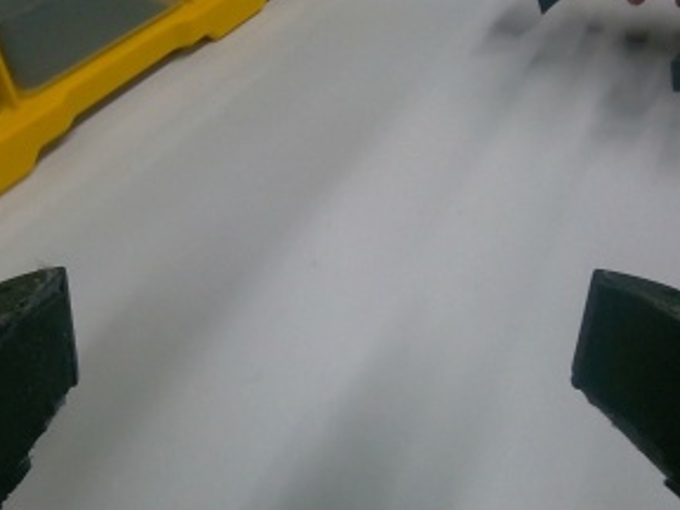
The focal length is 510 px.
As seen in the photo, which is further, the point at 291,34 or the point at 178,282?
the point at 291,34

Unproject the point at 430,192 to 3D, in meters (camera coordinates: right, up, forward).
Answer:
(0.041, 0.029, 0.246)

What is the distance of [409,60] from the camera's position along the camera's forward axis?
315 millimetres

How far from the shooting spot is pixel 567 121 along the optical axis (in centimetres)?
29.3

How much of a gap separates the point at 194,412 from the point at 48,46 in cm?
17.1

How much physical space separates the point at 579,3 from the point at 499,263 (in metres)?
0.261

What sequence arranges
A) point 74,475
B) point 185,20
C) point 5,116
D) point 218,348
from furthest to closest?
point 185,20 → point 5,116 → point 218,348 → point 74,475

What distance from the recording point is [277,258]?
0.209m

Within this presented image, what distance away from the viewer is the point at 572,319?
0.212 m

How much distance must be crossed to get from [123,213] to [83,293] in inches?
1.67

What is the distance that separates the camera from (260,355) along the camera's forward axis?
182 mm

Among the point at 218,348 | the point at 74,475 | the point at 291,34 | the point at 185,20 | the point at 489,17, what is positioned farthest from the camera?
the point at 489,17

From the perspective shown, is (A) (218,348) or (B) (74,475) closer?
(B) (74,475)

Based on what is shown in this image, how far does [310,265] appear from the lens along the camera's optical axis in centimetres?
21.0

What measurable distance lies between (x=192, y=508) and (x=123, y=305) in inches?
3.05

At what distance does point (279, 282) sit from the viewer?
20.3 cm

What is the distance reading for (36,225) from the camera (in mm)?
202

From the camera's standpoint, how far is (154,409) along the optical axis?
16.4 cm

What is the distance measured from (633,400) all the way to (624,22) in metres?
0.367

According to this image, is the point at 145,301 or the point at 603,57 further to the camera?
the point at 603,57

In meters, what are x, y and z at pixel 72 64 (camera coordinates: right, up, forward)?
(-0.126, 0.089, 0.226)

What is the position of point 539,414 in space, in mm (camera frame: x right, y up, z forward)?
(68, -55, 185)

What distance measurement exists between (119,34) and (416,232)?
0.577 ft
